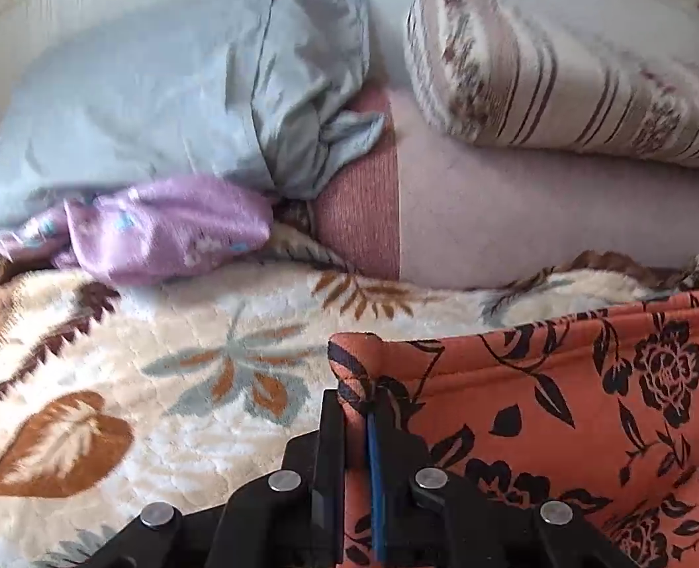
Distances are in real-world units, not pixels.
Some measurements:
The Euclidean distance from point x=557, y=163 to point x=238, y=213 measures 39 cm.
Measured from the camera, the farther of point x=238, y=213 and point x=520, y=73 is point x=238, y=213.
Compared with point x=51, y=506, point x=87, y=51 is farther from the lens by 27 cm.
Of point x=557, y=163 and point x=153, y=371, the lower depth value goes to point x=153, y=371.
Measured point to point, point x=87, y=51 and point x=51, y=506 are 65 cm apart.
Looking through the camera, point x=617, y=209 is about 46 cm away.
The distance separating point x=520, y=73 and point x=617, y=209 is roughly 26 cm.
